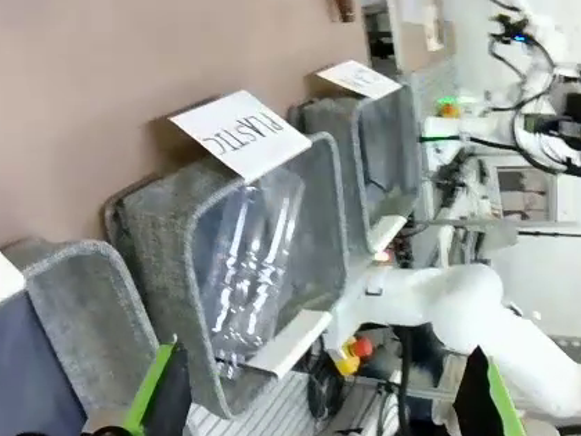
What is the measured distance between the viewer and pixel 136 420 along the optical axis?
0.10 metres

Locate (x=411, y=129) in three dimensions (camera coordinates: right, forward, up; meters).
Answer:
(0.221, 0.891, 0.163)

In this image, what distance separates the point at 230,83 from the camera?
0.58 meters

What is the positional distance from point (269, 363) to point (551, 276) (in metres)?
3.62

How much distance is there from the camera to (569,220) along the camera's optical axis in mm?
3292

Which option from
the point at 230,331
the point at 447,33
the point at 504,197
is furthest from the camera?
the point at 504,197

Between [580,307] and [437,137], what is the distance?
257.4 centimetres

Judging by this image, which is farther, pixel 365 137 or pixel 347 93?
pixel 365 137

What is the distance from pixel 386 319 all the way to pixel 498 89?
263.8cm

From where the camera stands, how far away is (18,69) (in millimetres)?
338

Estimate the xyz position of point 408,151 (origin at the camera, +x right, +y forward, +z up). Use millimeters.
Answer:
(219, 906, 124)

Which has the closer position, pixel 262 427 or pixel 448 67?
pixel 262 427

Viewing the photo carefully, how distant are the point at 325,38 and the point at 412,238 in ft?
4.79

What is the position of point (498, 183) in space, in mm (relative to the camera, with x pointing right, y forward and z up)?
(1218, 2764, 210)

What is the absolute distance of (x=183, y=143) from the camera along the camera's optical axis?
1.680ft

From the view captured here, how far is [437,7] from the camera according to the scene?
2.20m

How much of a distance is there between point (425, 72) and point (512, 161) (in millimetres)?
1014

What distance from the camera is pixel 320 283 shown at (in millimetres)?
665

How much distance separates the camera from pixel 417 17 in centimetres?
190.5

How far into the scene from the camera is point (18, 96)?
340 millimetres

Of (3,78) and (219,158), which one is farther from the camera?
(219,158)

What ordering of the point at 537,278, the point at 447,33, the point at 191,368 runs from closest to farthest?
the point at 191,368
the point at 447,33
the point at 537,278

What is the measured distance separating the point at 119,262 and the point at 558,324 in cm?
409.9
